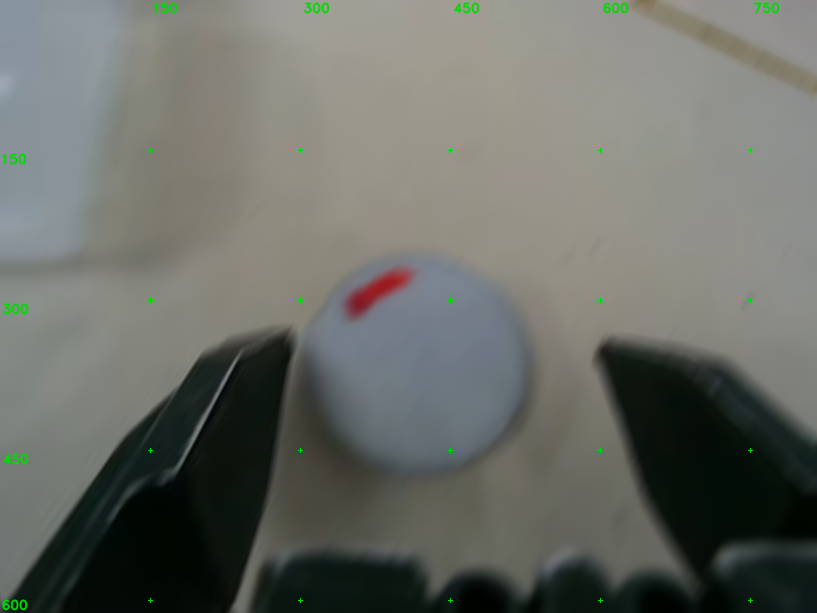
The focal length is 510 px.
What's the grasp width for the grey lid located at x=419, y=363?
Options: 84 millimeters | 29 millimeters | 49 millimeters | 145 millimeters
49 millimeters
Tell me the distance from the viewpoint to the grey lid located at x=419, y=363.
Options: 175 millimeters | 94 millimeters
94 millimeters
